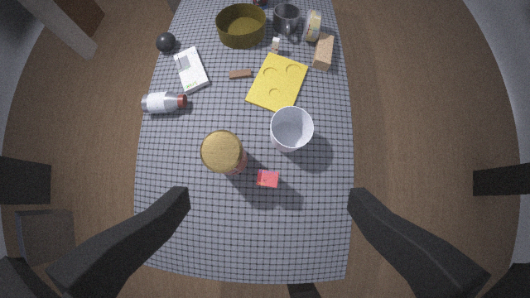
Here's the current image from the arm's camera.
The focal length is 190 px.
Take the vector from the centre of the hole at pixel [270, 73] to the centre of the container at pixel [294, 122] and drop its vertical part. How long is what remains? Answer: 0.154 metres
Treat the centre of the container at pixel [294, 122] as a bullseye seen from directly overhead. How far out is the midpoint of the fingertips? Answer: 0.116 metres
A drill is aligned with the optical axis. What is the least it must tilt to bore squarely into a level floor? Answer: 9 degrees
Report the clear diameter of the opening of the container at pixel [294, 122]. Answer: 0.074 metres
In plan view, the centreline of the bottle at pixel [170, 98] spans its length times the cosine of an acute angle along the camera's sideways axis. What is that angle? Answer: 0 degrees
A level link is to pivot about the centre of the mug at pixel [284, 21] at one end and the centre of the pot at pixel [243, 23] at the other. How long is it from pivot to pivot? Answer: 0.120 metres
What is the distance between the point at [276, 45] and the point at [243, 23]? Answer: 0.146 metres
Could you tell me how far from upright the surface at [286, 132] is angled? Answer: 90 degrees
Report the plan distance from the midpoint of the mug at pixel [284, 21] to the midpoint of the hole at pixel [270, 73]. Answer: 0.170 metres
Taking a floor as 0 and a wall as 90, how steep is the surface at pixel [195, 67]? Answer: 0 degrees
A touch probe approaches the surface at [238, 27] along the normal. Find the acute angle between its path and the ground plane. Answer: 90 degrees
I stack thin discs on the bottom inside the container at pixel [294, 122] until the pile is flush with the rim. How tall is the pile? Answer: 0.079 metres
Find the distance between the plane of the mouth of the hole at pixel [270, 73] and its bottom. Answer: 0.004 metres
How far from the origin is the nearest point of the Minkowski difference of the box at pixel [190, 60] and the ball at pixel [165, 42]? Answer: 0.026 metres
